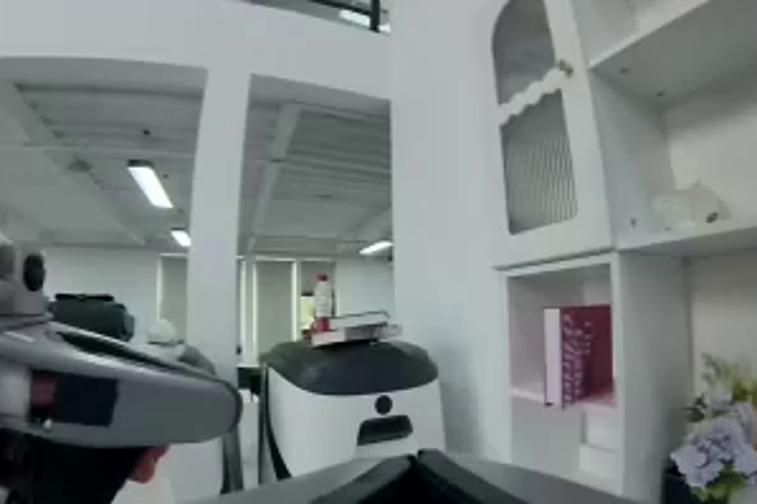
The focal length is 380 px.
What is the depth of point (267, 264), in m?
5.191
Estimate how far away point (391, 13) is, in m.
2.032
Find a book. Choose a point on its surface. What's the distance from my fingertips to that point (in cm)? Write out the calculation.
Where the fingertips would meet: at (401, 452), depth ≈ 10.7 cm
Book: at (578, 355), depth ≈ 61.2 cm
Forward = object depth − fingertip depth = 61.2 − 10.7 = 50.5 cm
Right of the fingertips ≈ 26.6 cm
Down from the fingertips ≈ 8.8 cm
Straight-line distance = √(forward² + right² + down²) = √(50.5² + 26.6² + 8.8²) = 57.8 cm
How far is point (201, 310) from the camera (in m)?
1.455
